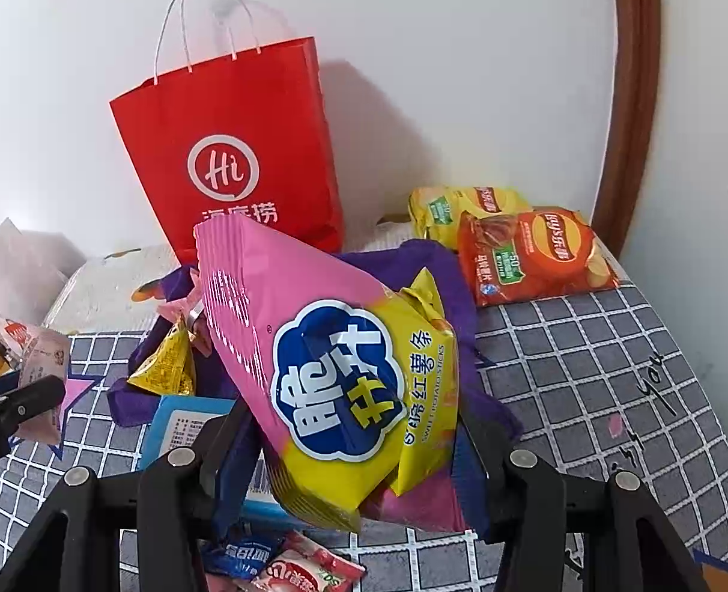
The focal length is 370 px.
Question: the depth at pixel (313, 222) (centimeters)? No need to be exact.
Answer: 43 cm

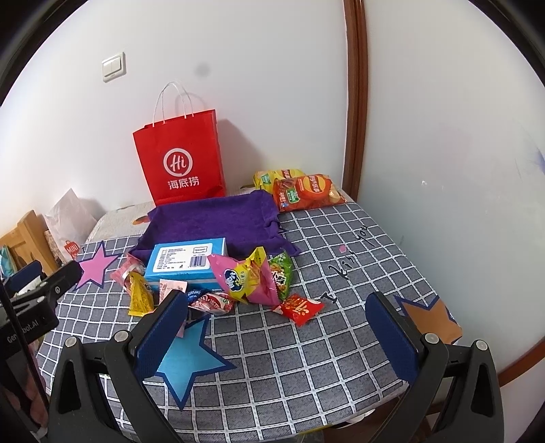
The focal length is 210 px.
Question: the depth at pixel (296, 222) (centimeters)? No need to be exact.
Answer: 52 cm

